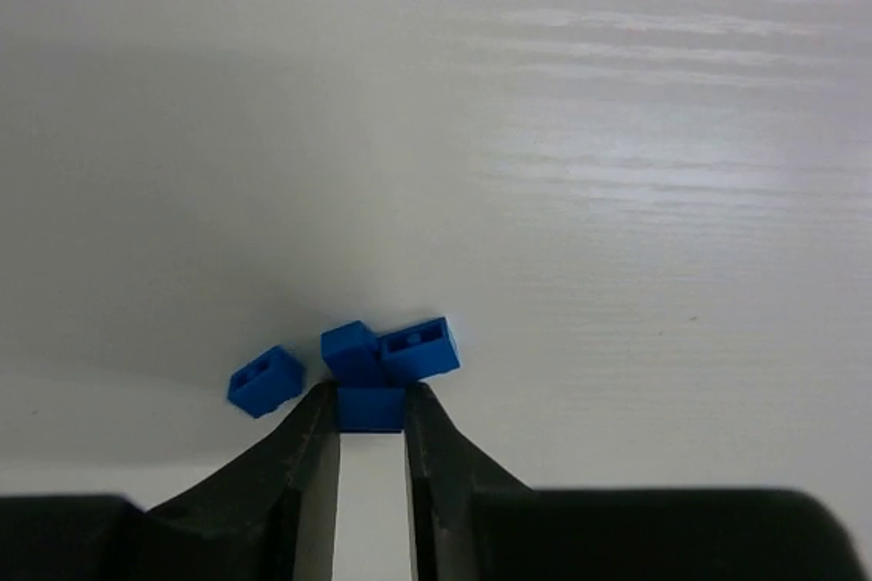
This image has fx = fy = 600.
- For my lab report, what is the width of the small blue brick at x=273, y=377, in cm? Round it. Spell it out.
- one centimetre
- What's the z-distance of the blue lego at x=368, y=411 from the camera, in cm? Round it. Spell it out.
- fourteen centimetres
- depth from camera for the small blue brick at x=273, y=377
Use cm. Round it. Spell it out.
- thirteen centimetres
